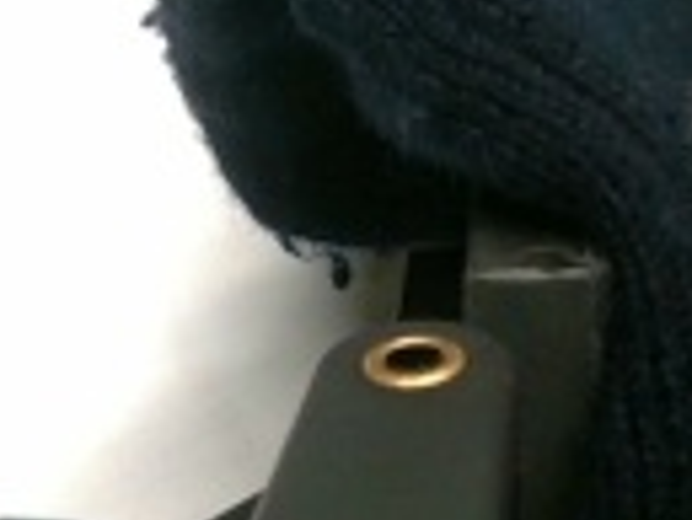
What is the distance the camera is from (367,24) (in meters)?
0.089

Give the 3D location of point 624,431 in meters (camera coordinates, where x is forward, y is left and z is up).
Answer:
(0.085, -0.021, -0.013)

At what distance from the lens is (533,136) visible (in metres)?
0.087

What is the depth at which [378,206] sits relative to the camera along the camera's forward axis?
0.109 metres

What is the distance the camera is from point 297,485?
6.7cm

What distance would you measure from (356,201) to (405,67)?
0.072 feet

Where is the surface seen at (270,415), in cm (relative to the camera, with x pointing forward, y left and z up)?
(14.3, 0.8, -1.9)

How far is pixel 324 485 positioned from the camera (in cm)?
6.6

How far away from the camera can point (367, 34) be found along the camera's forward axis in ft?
0.294

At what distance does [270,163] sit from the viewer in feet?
0.358

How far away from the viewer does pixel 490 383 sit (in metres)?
0.075

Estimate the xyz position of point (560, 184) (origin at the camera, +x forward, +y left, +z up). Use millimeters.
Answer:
(88, -16, 6)

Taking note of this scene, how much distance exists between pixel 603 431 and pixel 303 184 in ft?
0.127

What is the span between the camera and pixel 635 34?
0.097m
